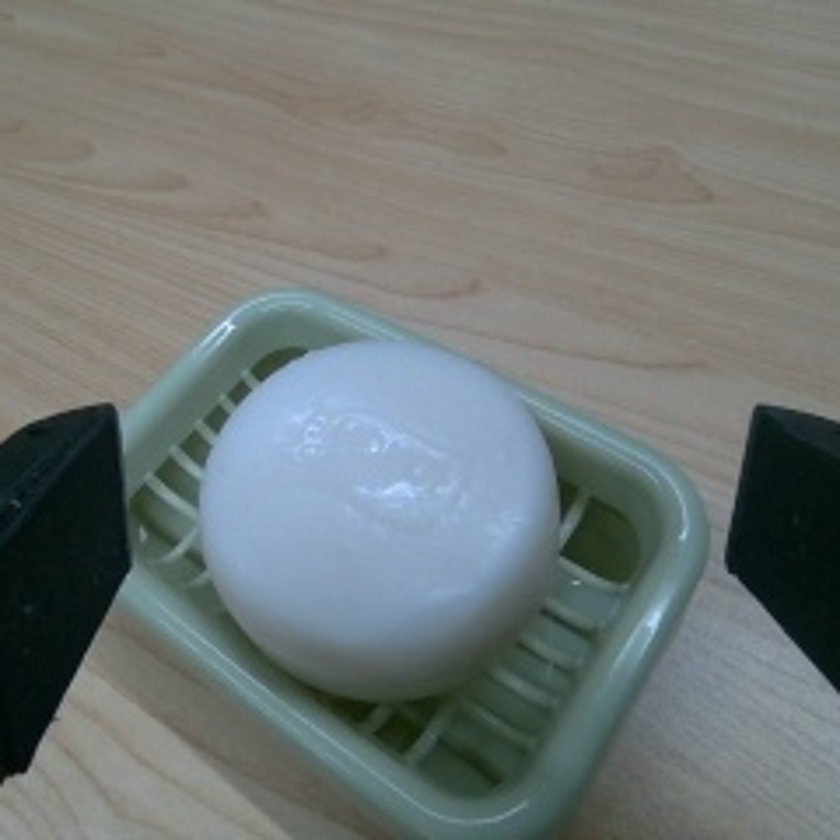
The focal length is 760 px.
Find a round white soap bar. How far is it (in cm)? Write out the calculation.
Location: (379, 509)
Edges: (253, 642), (506, 389)
Span in pixels = √((506 - 253)² + (642 - 389)²) = 358 px
Real span ≈ 6.3 cm
Distance from the camera = focal length · real span / span in pixels = 760 · 6.3 / 358 = 13.4 cm
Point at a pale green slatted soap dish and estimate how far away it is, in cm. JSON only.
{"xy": [631, 579], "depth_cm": 14.6}
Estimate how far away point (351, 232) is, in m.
0.24
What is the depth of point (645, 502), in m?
0.15
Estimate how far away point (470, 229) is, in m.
0.24
